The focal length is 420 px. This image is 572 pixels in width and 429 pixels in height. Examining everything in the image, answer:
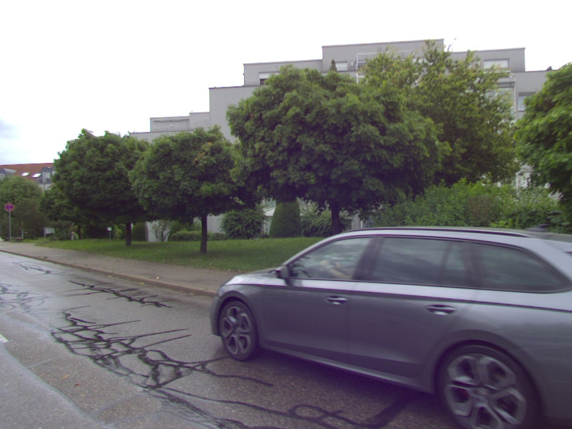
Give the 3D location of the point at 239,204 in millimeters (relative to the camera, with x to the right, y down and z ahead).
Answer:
(-1769, -390, 16297)

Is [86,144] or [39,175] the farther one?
[39,175]

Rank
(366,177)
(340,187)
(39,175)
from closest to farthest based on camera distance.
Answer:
(366,177) < (340,187) < (39,175)

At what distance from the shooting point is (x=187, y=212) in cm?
1582

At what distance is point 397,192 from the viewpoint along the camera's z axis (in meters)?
10.1

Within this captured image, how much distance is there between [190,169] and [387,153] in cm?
763

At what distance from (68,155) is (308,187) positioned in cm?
1385

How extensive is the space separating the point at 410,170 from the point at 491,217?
8.52 ft

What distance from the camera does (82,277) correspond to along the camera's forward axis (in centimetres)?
1302

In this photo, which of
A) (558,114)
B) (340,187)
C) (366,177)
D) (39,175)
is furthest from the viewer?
(39,175)

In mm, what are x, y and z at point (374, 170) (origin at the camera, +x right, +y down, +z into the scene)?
(1996, -959, 9298)

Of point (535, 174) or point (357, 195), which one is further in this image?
point (357, 195)

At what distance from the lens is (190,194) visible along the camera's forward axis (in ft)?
46.2

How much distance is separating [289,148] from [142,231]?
33.4 metres

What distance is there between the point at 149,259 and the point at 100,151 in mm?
6149

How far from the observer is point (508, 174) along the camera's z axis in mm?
12386

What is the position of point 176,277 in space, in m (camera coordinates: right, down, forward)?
(-3.11, 1.75, 12.10)

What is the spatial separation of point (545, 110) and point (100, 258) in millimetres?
17987

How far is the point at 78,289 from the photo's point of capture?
34.3 ft

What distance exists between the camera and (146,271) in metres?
14.1

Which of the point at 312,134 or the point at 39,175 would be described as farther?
the point at 39,175

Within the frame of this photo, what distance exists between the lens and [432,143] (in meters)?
10.1

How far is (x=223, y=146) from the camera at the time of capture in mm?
14578
